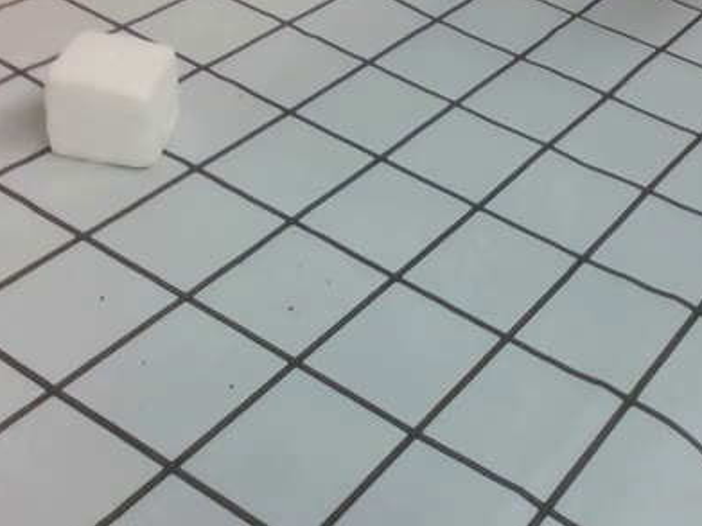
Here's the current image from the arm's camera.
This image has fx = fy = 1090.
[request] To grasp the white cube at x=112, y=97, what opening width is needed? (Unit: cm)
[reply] 4.5
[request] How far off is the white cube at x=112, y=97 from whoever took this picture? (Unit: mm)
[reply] 347
